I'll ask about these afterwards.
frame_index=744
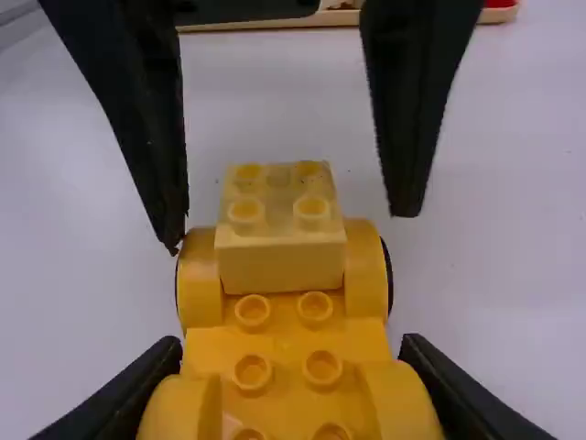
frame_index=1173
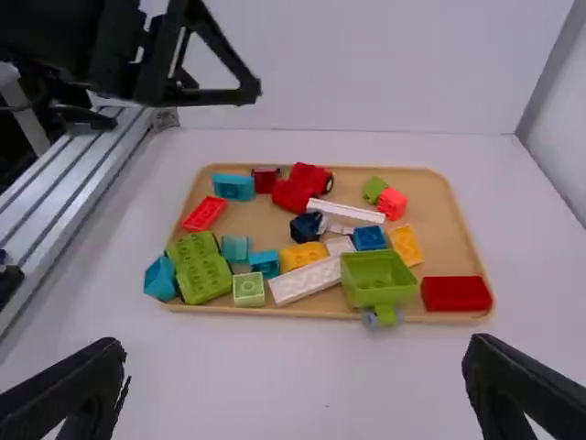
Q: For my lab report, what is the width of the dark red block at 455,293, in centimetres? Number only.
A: 3.8
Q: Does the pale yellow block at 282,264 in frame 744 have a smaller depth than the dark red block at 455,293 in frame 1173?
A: Yep.
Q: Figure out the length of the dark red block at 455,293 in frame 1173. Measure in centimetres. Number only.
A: 7.1
